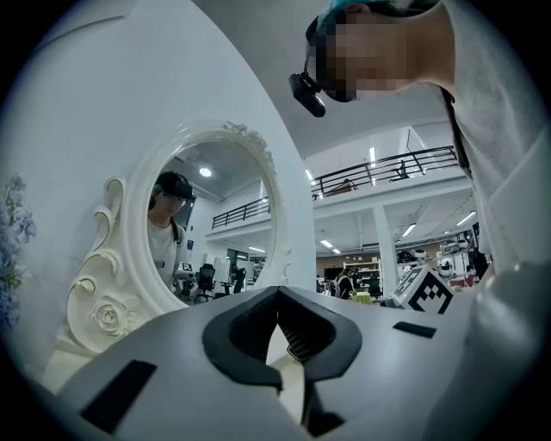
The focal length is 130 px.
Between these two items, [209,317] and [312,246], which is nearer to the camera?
[209,317]

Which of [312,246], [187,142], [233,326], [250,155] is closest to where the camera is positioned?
[233,326]

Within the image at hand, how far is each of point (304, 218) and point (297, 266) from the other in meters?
0.367

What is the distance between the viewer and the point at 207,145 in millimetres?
372

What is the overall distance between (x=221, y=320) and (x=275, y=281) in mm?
449

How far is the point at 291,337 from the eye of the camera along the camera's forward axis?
0.258ft

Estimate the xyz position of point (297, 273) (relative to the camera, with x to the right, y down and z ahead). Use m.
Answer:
(0.115, 0.271, 0.643)

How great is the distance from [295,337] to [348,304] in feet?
0.147

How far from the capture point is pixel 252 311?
7.0cm

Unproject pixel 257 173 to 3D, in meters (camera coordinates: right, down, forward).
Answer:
(-0.082, -0.225, 0.582)

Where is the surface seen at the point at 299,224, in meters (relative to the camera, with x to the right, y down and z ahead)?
(0.147, 0.018, 0.790)

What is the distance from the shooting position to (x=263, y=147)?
21.17 inches

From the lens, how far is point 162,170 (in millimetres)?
244

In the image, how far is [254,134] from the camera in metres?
0.485

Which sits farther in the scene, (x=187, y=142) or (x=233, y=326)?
(x=187, y=142)

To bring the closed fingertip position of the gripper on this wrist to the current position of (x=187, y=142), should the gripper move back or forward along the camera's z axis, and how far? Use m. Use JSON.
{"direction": "forward", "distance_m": 0.185}

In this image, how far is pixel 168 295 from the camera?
188mm

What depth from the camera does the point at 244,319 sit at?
0.063 meters

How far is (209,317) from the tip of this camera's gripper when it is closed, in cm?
6.9

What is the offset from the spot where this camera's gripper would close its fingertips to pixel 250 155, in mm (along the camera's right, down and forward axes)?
(-117, -348, 425)

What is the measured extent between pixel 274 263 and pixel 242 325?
446 mm

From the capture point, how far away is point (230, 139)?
0.434m

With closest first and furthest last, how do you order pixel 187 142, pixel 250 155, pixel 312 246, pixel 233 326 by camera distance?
pixel 233 326
pixel 187 142
pixel 250 155
pixel 312 246

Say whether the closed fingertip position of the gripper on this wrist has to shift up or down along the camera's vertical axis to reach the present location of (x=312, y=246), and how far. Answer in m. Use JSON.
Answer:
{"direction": "down", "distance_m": 0.135}

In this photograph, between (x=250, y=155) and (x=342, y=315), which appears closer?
(x=342, y=315)

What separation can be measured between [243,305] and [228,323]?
0.019 metres

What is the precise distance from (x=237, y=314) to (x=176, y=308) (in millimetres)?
251
